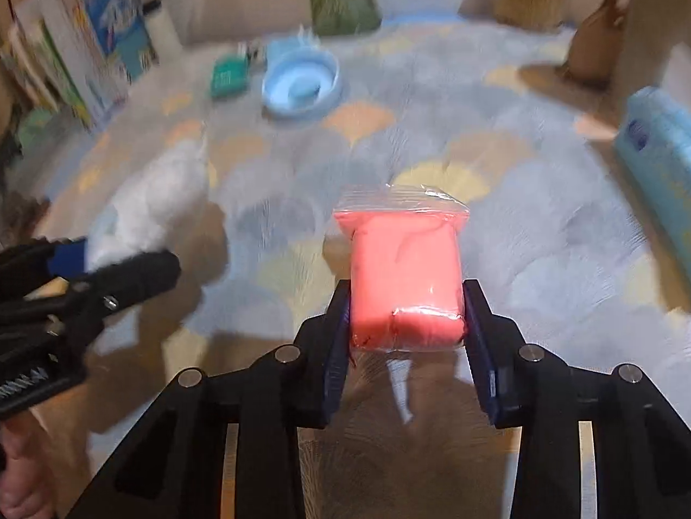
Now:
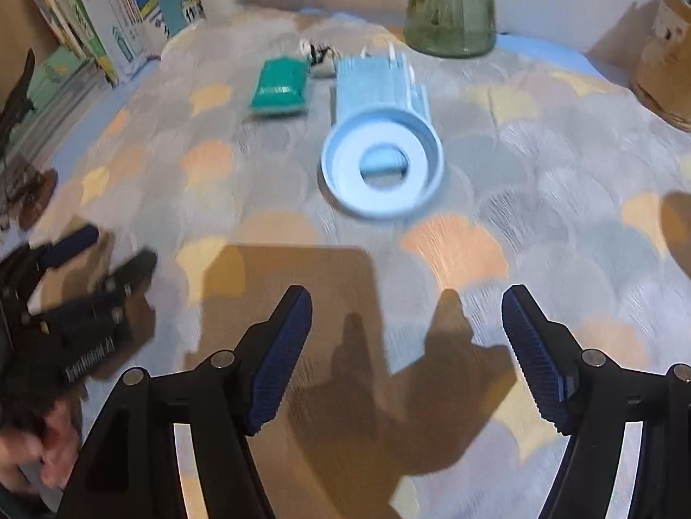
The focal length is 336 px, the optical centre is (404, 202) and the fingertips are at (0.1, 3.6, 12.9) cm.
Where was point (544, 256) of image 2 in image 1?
[423, 108]
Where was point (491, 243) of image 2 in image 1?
[384, 111]
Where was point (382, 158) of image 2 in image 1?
[303, 88]
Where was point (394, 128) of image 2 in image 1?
[309, 67]
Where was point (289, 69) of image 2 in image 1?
[233, 62]
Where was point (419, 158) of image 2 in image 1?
[327, 78]
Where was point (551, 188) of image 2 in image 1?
[424, 77]
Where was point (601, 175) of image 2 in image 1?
[466, 64]
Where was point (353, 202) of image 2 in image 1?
[286, 112]
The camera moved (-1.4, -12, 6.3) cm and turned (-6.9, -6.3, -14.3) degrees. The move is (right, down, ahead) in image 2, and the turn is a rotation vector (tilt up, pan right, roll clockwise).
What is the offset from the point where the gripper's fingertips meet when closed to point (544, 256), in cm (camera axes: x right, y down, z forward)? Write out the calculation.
Same point in image 1: (423, 108)
Lens distortion: small
Without the rotation = (423, 108) rotated by (6.9, 6.3, 14.3) degrees = (491, 74)
Disparity in y = 74 - 256 = -182 px
Pixels from centre = 74 - 202 = -128 px
Depth = (focal length × move down - pixels from centre × move ahead) / disparity = (336 × (-12) - (-128) × 6.3) / (-182) = (-4032 - (-806.4)) / (-182) = -3225.6 / (-182) = 17.7 cm
Right of the camera ≈ 7.9 cm
Down from the camera ≈ 3.0 cm
From the fingertips = (right, down, depth) - fingertips = (7.9, 3.0, 17.7) - (0.1, 3.6, 12.9) = (7.8, -0.6, 4.8) cm
Would the fingertips close on that exact spot? no
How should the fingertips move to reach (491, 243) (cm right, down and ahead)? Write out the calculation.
Same point in image 1: (384, 111)
Lens distortion: small
Without the rotation = (384, 111) rotated by (6.9, 6.3, 14.3) degrees = (450, 68)
Disparity in y = 68 - 243 = -175 px
Pixels from centre = 68 - 202 = -134 px
Depth = (focal length × move down - pixels from centre × move ahead) / disparity = (336 × (-12) - (-134) × 6.3) / (-175) = (-4032 - (-844.2)) / (-175) = -3187.8 / (-175) = 18.2 cm
Right of the camera ≈ 4.9 cm
Down from the camera ≈ 2.3 cm
From the fingertips = (right, down, depth) - fingertips = (4.9, 2.3, 18.2) - (0.1, 3.6, 12.9) = (4.8, -1.3, 5.3) cm
Would the fingertips close on that exact spot? no
